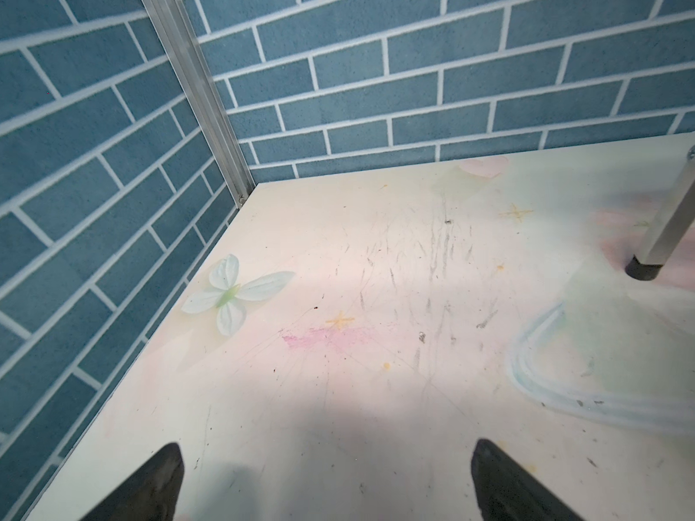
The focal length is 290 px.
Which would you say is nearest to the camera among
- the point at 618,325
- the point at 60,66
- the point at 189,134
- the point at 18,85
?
the point at 618,325

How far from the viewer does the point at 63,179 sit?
25.9 cm

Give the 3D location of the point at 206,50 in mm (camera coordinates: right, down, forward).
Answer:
(-192, -262, 400)

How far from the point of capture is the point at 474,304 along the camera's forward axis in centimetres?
23.1

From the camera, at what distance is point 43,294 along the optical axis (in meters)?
0.236

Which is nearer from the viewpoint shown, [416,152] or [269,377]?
[269,377]

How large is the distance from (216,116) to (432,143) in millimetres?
318

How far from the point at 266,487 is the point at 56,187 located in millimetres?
303

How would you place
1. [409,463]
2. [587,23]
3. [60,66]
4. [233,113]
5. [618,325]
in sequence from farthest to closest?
[233,113] → [587,23] → [60,66] → [618,325] → [409,463]

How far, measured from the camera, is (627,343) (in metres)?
0.192

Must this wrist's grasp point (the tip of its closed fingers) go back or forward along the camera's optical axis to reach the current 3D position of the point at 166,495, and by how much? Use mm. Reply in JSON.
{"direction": "back", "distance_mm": 17}

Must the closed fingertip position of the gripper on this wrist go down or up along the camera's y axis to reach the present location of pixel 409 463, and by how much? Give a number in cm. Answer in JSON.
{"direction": "down", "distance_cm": 4.9}

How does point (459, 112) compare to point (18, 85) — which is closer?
point (18, 85)

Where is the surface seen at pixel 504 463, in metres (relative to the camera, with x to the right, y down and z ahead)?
(0.042, 0.051, 0.079)

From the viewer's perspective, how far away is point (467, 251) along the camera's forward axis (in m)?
0.275

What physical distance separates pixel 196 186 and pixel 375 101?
273mm

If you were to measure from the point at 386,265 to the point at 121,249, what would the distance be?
0.290m

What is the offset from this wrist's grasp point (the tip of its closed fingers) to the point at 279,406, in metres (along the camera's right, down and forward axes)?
(-0.040, 0.038, 0.107)

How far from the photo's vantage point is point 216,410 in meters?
0.202

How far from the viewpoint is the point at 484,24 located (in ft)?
1.134

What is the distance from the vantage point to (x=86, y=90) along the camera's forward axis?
0.940ft

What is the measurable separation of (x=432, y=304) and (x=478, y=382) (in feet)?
0.215

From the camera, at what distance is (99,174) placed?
0.955ft

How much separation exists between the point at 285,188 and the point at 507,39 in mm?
306

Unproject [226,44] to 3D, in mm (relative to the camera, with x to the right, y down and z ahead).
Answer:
(-161, -261, 392)

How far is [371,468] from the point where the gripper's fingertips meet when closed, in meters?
0.092
